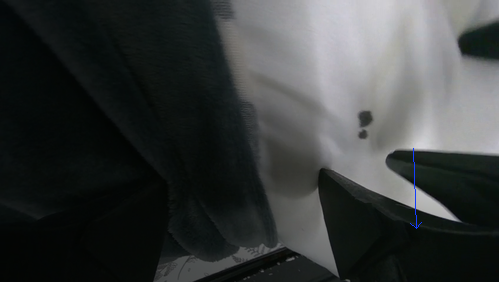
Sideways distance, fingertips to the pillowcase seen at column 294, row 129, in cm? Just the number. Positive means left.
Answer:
-2.5
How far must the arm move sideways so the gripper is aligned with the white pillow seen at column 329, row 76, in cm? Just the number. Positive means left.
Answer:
-4.2
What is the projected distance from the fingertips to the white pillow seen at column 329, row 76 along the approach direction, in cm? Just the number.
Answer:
2.3
